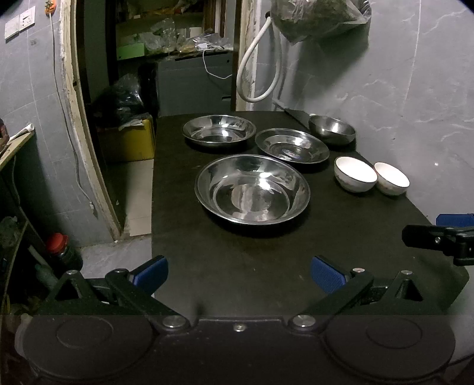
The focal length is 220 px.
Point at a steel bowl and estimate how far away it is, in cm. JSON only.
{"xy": [246, 189], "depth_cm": 31.9}
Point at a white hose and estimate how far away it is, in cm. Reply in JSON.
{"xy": [246, 58], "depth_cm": 71.0}
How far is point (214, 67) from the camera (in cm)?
110.1
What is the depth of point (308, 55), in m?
0.601
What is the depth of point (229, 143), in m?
0.426
